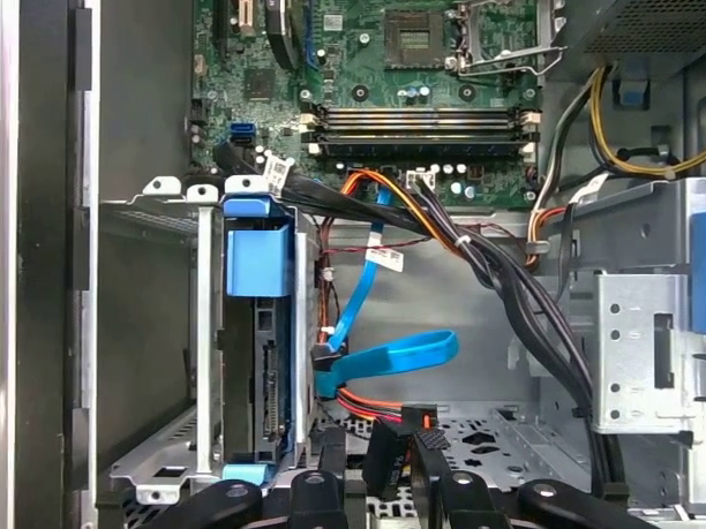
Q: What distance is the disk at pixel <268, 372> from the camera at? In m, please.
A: 0.185
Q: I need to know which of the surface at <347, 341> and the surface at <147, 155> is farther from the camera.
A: surface at <347, 341>
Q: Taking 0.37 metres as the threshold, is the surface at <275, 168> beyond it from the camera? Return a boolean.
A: false
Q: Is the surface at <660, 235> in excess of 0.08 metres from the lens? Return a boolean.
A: true
